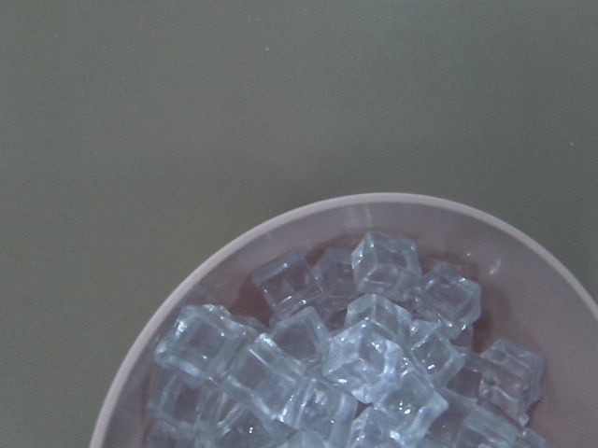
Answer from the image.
I need to know which is nearer the camera, pixel 241,106 or pixel 220,323. Answer: Pixel 220,323
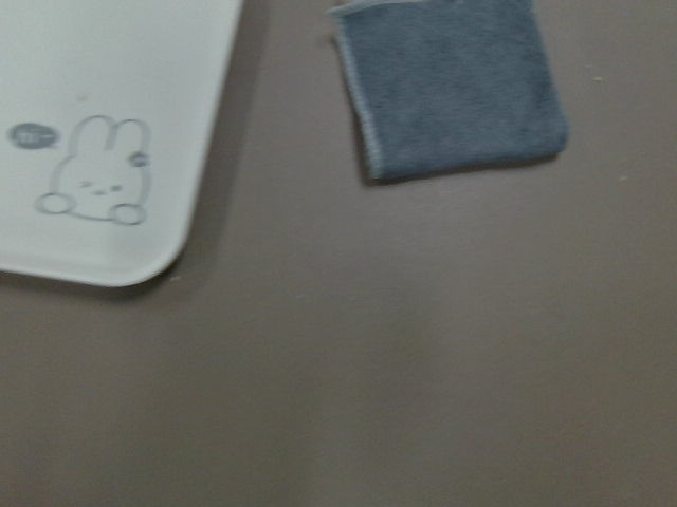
I need to know which is nearer the camera, pixel 107,488 or pixel 560,124. Answer: Pixel 107,488
